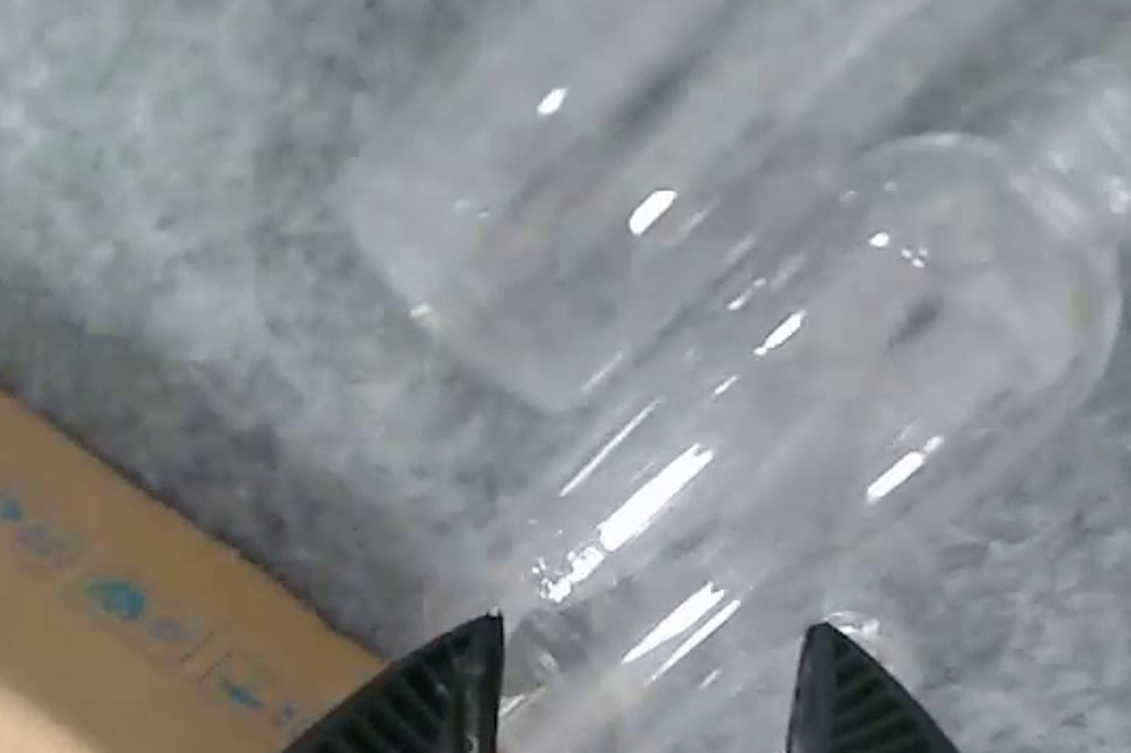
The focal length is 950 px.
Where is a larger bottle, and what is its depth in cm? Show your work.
Pixel: (896, 346)
Edges: (730, 273), (928, 516)
Size in pixels = √((928 − 730)² + (516 − 273)²) = 313 px
True size ≈ 4.8 cm
Depth = focal length × true size ÷ size in pixels = 950 × 4.8 ÷ 313 = 14.6 cm
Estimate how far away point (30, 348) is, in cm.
16.4
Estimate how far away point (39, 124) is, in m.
0.154
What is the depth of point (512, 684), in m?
0.170
